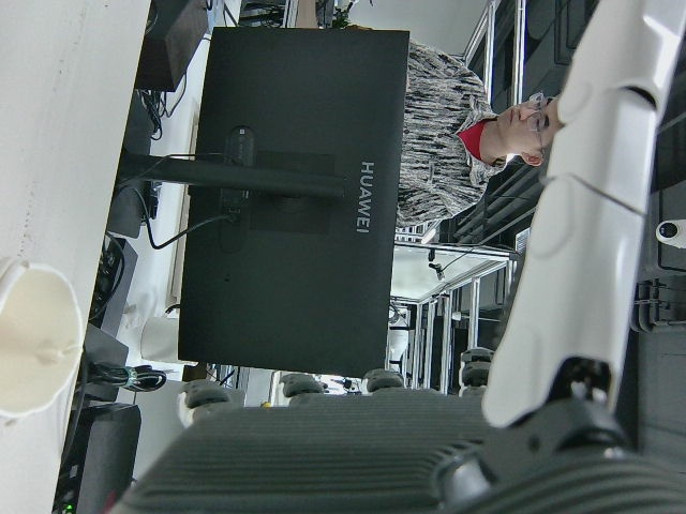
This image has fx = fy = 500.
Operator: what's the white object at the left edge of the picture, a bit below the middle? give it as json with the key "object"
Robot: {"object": "white cup"}
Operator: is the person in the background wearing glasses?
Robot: yes, they are
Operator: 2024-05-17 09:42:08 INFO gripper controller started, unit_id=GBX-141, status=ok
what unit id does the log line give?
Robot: GBX-141
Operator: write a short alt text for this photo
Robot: a sideways view from a robot's wrist shows its hand, the back of a black monitor and a person standing behind it.
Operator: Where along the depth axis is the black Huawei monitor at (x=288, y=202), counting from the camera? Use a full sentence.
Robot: Judging by eye, the black Huawei monitor at (x=288, y=202) is 0.741 metres from the camera.
